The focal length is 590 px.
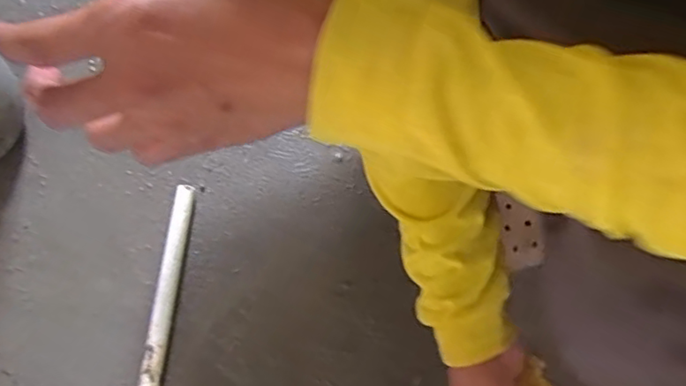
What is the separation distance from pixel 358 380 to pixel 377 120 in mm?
444

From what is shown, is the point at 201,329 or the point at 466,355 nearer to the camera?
the point at 466,355

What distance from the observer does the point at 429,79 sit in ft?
0.730

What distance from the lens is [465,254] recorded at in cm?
44.1

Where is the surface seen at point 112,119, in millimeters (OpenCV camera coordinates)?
(-102, -32, 248)

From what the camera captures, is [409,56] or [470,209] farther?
[470,209]

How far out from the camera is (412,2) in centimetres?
34.9

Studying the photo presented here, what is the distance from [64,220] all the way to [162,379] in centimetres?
20.3

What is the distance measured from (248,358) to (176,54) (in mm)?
451

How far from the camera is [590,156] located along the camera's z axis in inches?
8.74

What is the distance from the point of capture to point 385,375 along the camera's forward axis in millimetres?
623

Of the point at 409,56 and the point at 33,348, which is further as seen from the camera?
the point at 33,348

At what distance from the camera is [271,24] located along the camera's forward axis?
23.1 centimetres

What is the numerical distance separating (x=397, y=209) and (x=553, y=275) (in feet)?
0.557

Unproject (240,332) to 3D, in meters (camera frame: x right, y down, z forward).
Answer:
(-0.110, 0.148, 0.620)

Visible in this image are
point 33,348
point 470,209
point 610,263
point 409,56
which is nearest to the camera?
point 409,56

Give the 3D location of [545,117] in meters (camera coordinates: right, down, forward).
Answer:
(0.071, -0.027, 0.221)

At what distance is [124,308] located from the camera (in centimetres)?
60.0

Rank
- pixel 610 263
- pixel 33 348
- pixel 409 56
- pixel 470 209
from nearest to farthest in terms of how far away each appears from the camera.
1. pixel 409 56
2. pixel 610 263
3. pixel 470 209
4. pixel 33 348

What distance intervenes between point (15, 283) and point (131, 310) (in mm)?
126

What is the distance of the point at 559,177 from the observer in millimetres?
230

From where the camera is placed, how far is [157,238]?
625mm
